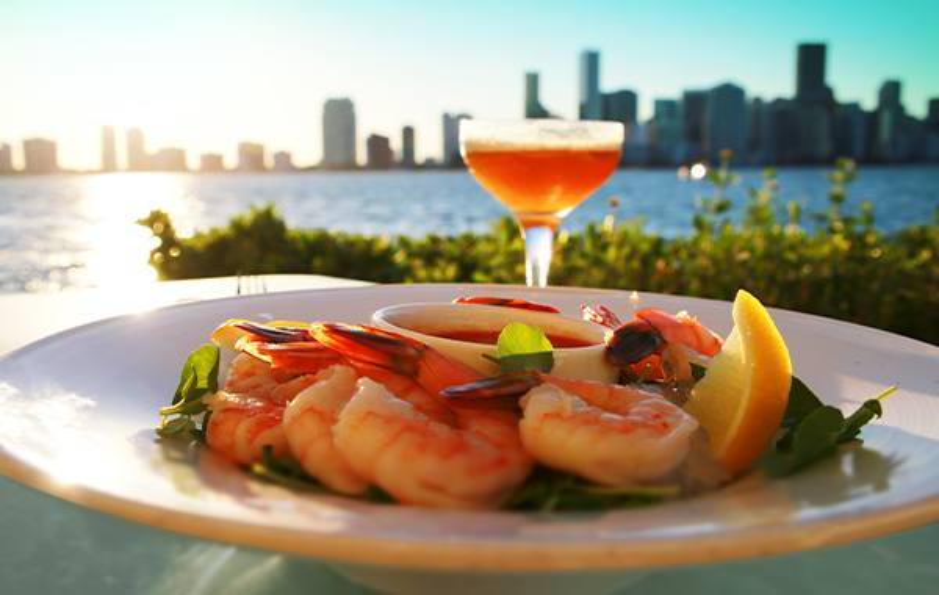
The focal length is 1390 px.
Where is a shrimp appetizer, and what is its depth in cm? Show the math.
Location: (496, 417)
Edges: (165, 411), (878, 411)
Size in pixels = 878 - 165 = 713 px
Real size ~ 20.2 cm
Distance = focal length * real size / size in pixels = 1390 * 20.2 / 713 = 39.4 cm
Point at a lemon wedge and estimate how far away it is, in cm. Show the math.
Location: (744, 387)
Edges: (730, 472), (758, 299)
Size in pixels = sqrt((758 - 730)**2 + (472 - 299)**2) = 175 px
Real size ~ 5.1 cm
Distance = focal length * real size / size in pixels = 1390 * 5.1 / 175 = 40.5 cm
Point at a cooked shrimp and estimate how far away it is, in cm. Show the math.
Location: (595, 426)
Edges: (448, 389), (686, 451)
Size in pixels = sqrt((686 - 448)**2 + (451 - 389)**2) = 246 px
Real size ~ 6.5 cm
Distance = focal length * real size / size in pixels = 1390 * 6.5 / 246 = 36.7 cm
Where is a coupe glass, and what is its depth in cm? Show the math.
Location: (540, 173)
Edges: (526, 281), (572, 121)
Size in pixels = sqrt((572 - 526)**2 + (281 - 121)**2) = 166 px
Real size ~ 8.3 cm
Distance = focal length * real size / size in pixels = 1390 * 8.3 / 166 = 69.5 cm
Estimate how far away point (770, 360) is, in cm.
40.1
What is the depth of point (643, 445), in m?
0.361
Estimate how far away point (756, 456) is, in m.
0.397
